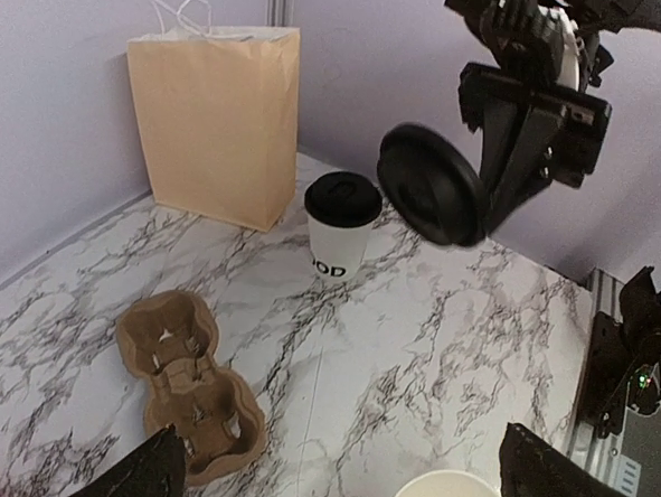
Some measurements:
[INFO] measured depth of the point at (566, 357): 411 mm
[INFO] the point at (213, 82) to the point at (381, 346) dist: 367 mm
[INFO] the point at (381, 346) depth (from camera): 415 mm
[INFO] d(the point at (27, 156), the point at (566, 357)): 785 mm
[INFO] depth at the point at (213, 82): 407 mm
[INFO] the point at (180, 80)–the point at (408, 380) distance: 446 mm
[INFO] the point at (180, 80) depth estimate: 417 mm
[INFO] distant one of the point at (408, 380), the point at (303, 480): the point at (408, 380)
